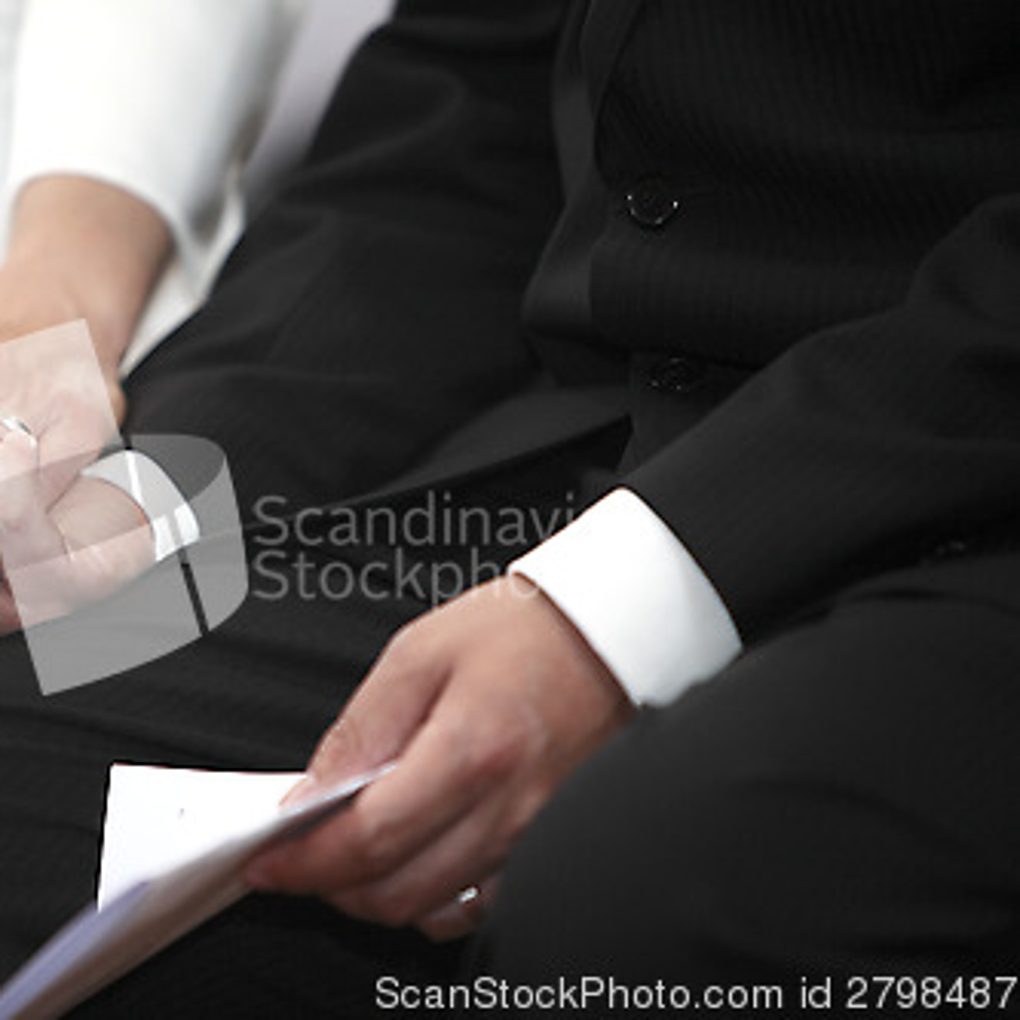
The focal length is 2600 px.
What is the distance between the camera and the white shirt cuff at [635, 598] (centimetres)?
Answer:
95.2 cm.
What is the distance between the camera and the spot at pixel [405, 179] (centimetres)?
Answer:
128.7 cm.
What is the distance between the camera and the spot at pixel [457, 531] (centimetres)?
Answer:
113.8 cm.
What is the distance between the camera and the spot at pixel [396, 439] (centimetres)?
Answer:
120.3 cm.
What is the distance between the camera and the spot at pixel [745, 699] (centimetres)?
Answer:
90.5 cm.
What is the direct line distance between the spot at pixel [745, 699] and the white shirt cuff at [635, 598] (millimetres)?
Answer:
66 mm.
